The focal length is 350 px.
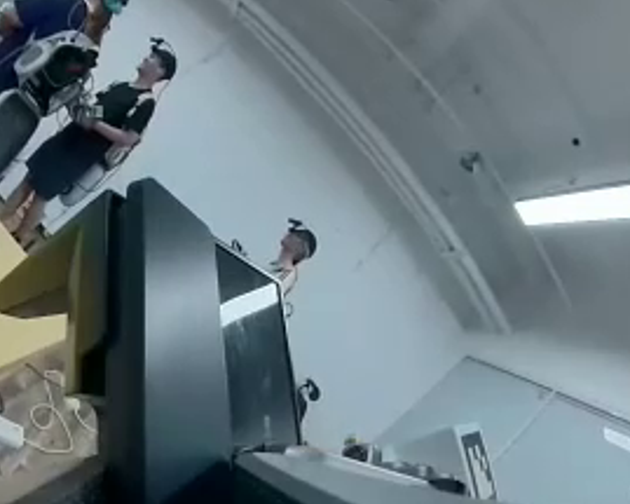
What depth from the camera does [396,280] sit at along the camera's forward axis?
3791 millimetres

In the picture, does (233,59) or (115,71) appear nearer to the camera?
(115,71)

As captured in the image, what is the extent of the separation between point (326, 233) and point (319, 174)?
1.897 feet

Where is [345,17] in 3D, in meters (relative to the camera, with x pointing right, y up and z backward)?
(0.425, 2.178, -3.231)

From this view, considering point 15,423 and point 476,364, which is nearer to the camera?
point 15,423

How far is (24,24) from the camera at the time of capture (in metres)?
1.090

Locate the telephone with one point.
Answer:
(172, 376)

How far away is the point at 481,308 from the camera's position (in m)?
3.589

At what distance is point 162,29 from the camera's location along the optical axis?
3.153m

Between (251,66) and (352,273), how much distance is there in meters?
2.293

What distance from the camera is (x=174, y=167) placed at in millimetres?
3111

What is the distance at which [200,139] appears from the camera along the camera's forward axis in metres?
3.222

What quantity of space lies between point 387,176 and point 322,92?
94.5cm

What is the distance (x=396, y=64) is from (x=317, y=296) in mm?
2267

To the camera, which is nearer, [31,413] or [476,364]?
[31,413]

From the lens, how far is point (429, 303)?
152.86 inches

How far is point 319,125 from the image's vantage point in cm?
366.2

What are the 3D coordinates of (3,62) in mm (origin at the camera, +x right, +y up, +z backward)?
(-1266, 922, -1063)
